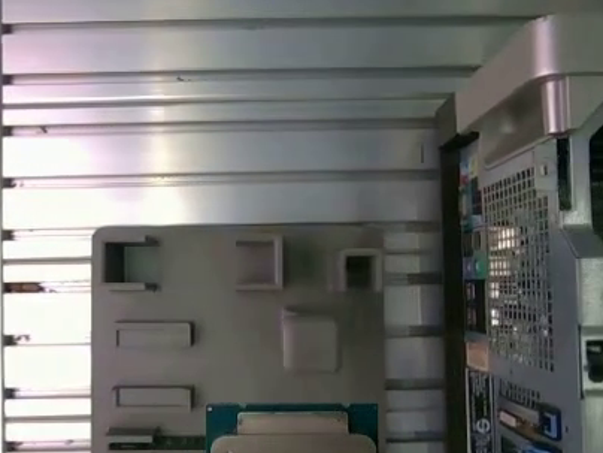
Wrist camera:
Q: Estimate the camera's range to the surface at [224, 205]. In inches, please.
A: 17.5 inches.
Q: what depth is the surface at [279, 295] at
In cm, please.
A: 43.7 centimeters.
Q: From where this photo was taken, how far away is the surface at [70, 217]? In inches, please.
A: 17.2 inches.
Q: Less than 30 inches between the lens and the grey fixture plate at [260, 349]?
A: Yes.
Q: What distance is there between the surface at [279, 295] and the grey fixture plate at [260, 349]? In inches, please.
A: 1.7 inches.
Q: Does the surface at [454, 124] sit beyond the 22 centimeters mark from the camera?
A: Yes.
